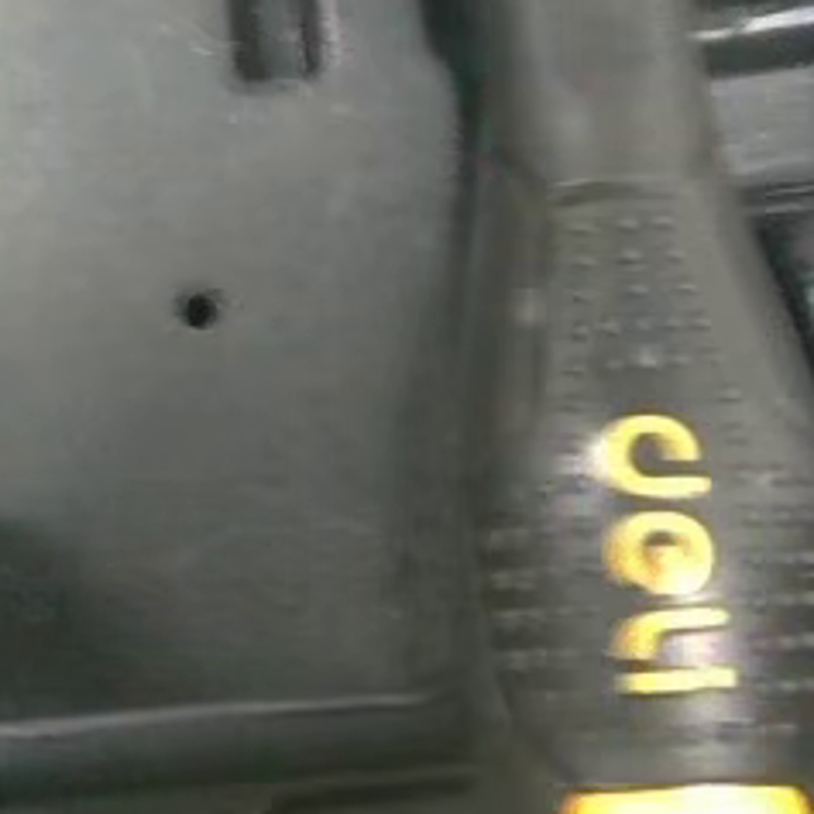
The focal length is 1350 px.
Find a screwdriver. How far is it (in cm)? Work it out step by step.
Position in the image: (657, 499)
Edge pixels: (469, 307), (770, 285)
Apparent size = √((770 - 469)² + (307 - 285)²) = 302 px
Physical size ≈ 2.1 cm
Depth = focal length · physical size / apparent size = 1350 · 2.1 / 302 = 9.4 cm
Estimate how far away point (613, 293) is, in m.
0.09
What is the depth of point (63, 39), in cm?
11.1
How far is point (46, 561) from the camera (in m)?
0.10
